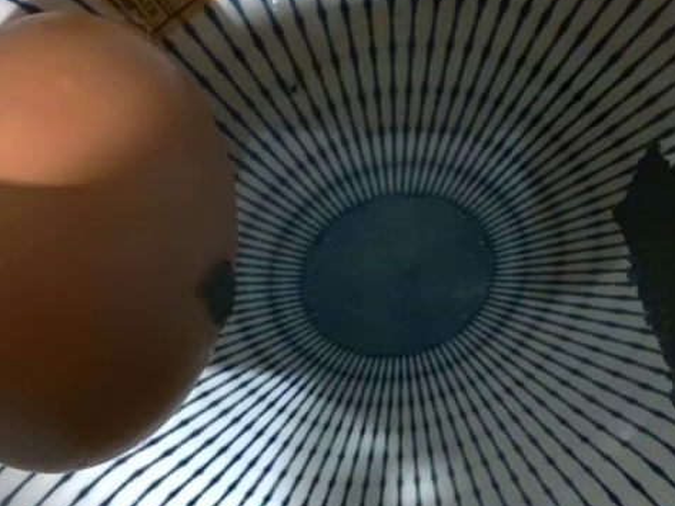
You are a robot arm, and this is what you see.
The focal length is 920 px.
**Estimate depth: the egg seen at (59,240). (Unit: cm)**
9.0 cm

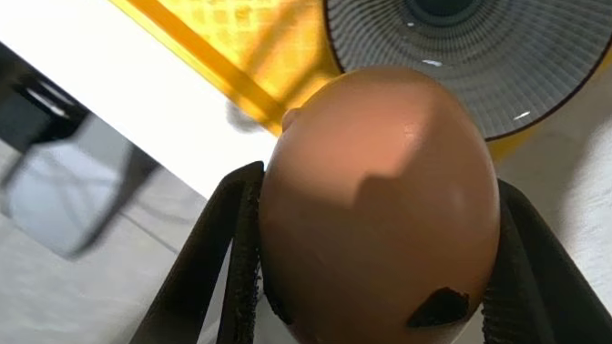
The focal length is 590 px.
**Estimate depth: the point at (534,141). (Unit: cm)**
29.5 cm

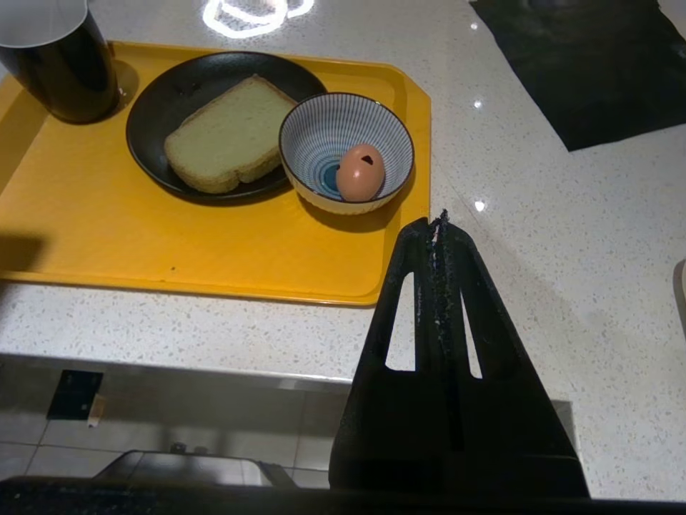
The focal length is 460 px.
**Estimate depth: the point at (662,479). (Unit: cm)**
29.4 cm

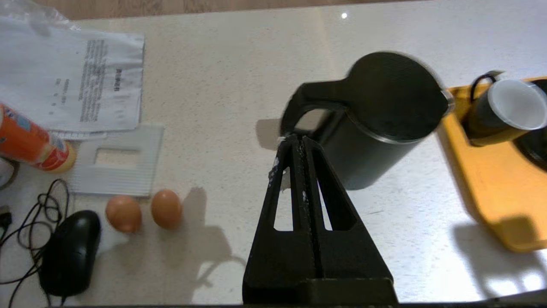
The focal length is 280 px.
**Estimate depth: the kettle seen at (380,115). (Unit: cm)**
29.8 cm

